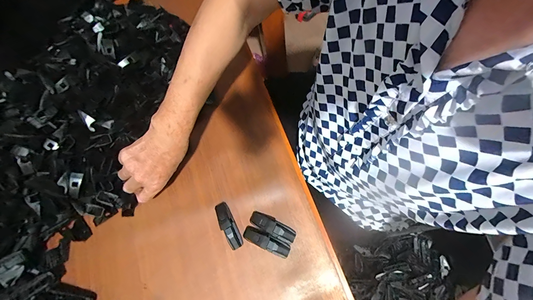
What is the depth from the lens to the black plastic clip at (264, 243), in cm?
36.4
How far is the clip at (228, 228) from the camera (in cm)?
37.7
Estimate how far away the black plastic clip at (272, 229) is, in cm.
37.2
